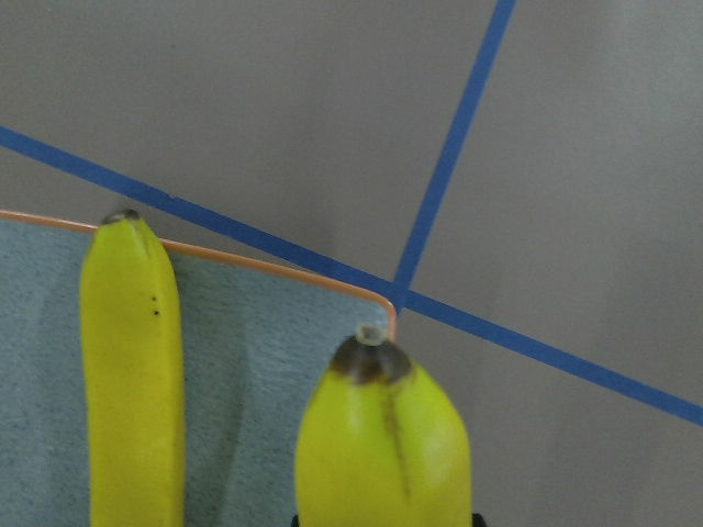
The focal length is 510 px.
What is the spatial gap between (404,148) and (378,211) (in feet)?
0.128

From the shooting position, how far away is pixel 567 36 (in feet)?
0.977

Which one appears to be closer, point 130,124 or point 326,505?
point 326,505

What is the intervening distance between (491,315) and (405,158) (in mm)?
101

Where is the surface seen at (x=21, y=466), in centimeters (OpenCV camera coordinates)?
(-14.7, 8.9, 22.6)

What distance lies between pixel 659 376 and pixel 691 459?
0.050m

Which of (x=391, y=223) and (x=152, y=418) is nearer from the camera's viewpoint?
(x=152, y=418)

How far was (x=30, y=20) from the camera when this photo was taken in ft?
0.927

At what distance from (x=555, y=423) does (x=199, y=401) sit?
19.1 cm

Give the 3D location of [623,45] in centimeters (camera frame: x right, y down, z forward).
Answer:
(16.0, -13.0, 29.9)

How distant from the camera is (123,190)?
0.914 feet

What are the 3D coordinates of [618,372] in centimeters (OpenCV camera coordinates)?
(15.0, 6.0, 28.6)

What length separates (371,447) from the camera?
117 millimetres

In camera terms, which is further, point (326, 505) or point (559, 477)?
point (559, 477)

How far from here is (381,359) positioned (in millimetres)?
136

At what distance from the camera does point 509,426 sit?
0.281m

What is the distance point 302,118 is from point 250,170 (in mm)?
42

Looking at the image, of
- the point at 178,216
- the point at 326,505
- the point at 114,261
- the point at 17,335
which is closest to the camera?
the point at 326,505

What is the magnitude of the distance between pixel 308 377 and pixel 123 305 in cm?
8.1

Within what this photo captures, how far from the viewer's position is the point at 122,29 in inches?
11.22

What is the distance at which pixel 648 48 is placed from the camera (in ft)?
0.984

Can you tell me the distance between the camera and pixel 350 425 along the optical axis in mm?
122

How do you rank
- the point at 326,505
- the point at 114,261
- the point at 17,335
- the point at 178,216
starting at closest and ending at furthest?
the point at 326,505, the point at 114,261, the point at 17,335, the point at 178,216
